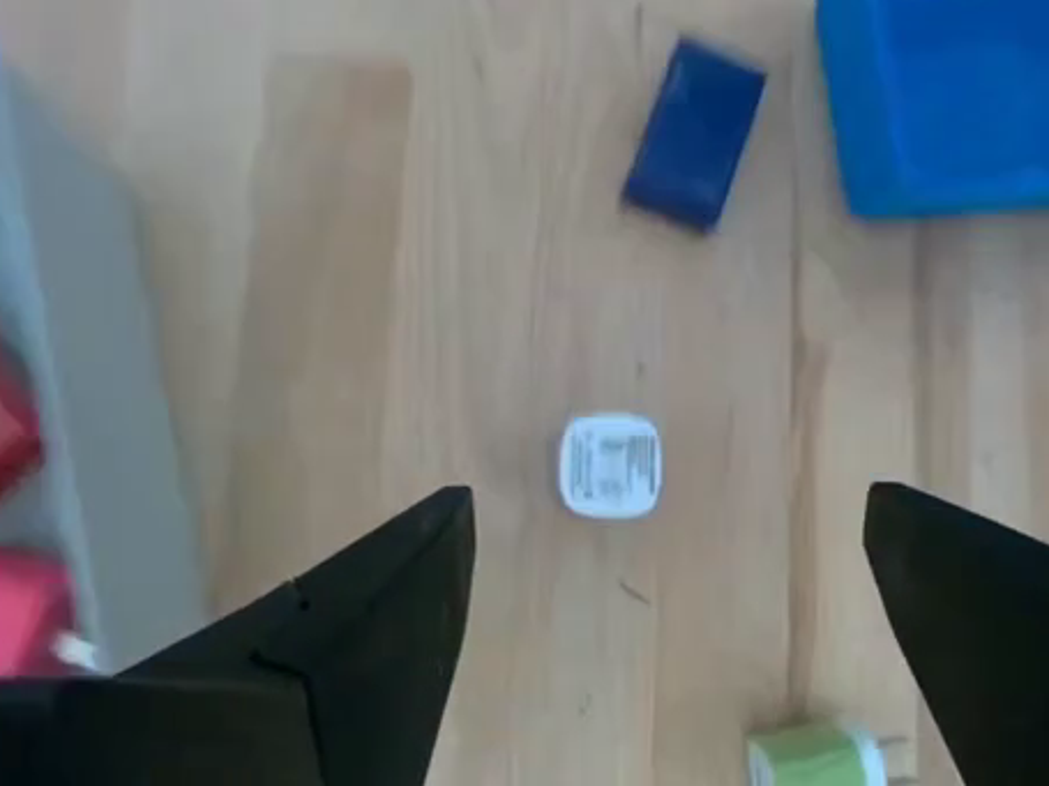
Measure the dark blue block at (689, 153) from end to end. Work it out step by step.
Physical span ≈ 6.0 cm
Edge pixels: (667, 215), (724, 59)
Span in pixels = √((724 - 667)² + (215 - 59)²) = 166 px
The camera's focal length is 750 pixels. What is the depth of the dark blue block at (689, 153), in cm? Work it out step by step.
Distance from the camera = focal length × physical span / span in pixels = 750 × 6.0 / 166 = 27.1 cm
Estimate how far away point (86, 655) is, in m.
0.201
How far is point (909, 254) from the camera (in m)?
0.284
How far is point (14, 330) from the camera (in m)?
0.230
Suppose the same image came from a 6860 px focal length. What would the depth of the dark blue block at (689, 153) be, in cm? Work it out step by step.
Distance from the camera = focal length × physical span / span in pixels = 6860 × 6.0 / 166 = 248.0 cm
